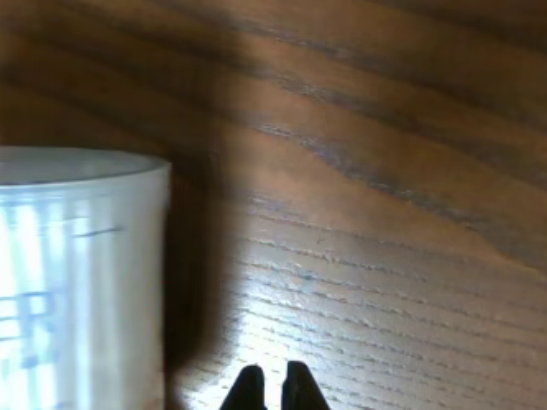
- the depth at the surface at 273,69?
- Estimated at 5.8 inches.
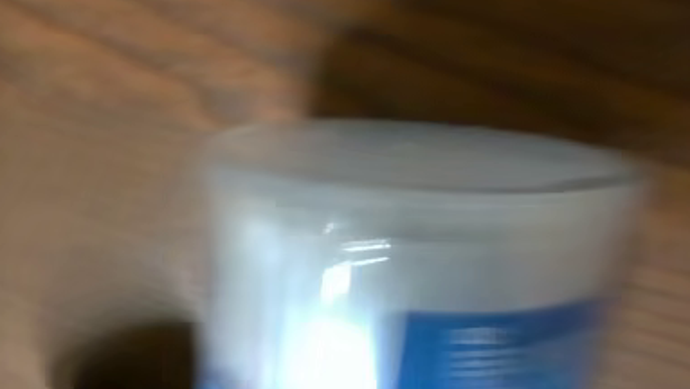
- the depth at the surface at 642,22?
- Estimated at 5.4 inches.
